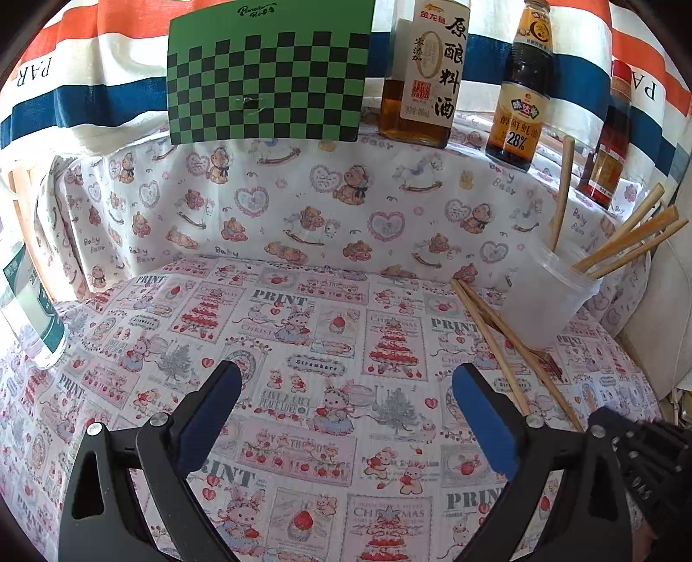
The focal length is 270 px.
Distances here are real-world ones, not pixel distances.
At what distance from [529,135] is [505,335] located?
22.3 cm

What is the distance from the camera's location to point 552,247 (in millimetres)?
177

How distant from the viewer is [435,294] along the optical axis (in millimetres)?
283

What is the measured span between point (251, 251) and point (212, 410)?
22.5cm

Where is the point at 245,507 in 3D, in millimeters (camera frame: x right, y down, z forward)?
(-59, 129, 109)

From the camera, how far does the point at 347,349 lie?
21.5cm

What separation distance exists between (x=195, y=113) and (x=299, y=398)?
24.8 centimetres

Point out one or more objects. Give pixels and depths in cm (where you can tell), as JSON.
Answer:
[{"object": "green checkered board", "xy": [268, 74], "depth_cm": 14.6}, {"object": "white bottle", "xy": [26, 311]}]

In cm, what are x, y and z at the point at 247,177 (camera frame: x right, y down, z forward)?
(-9.2, -10.5, 22.3)

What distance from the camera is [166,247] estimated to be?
0.28 meters

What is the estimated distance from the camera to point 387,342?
8.83 inches

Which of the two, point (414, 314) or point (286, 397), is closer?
point (286, 397)

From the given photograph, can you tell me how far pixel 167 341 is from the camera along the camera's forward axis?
19.3 centimetres

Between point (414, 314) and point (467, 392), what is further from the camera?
point (414, 314)

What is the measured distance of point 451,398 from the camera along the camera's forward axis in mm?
184

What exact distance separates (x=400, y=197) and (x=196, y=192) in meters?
0.21

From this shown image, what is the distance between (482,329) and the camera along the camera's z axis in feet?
0.79

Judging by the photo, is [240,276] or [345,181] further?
[240,276]
